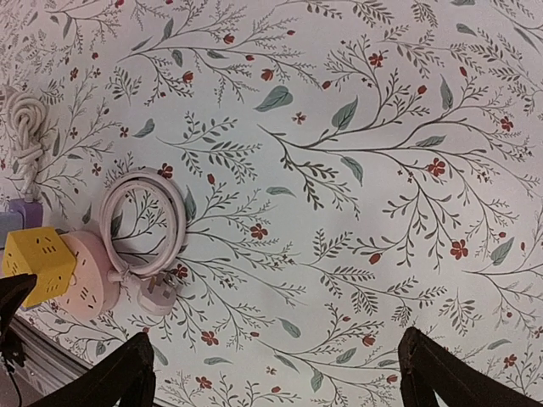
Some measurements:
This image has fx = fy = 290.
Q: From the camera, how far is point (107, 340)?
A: The camera is separated from point (107, 340) by 291 mm.
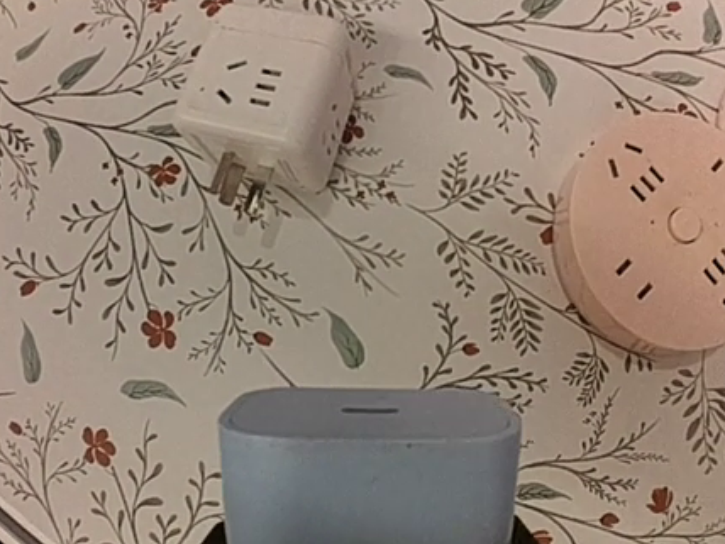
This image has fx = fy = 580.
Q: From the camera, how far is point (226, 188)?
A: The camera is separated from point (226, 188) by 227 mm.
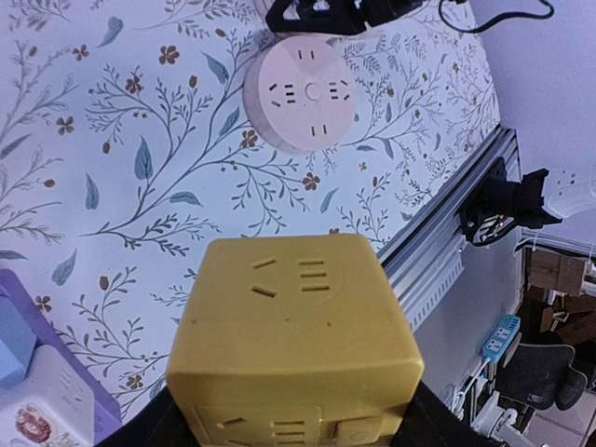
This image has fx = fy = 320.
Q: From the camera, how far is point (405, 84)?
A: The camera is separated from point (405, 84) by 352 mm.
